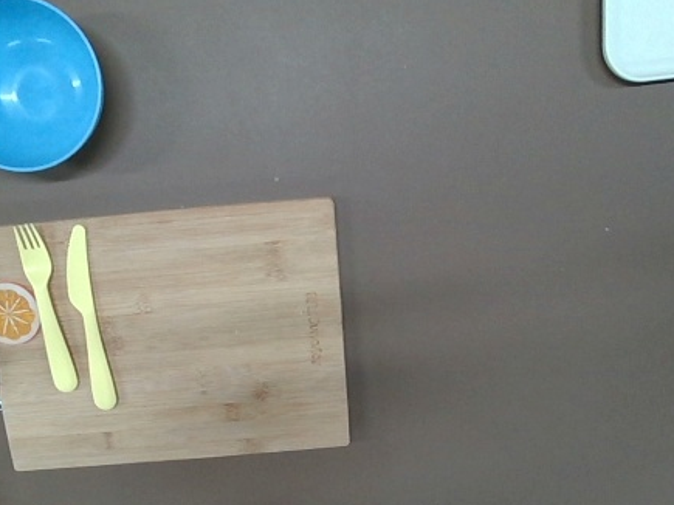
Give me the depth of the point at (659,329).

Approximately 0.598 metres

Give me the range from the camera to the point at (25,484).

Approximately 0.562 metres

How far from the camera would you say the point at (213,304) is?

Approximately 0.541 metres

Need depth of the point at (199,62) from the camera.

Approximately 0.527 metres

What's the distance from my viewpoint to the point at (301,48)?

Approximately 0.534 metres

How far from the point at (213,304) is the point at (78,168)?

Approximately 0.172 metres

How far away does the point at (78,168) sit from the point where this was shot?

Approximately 0.528 metres

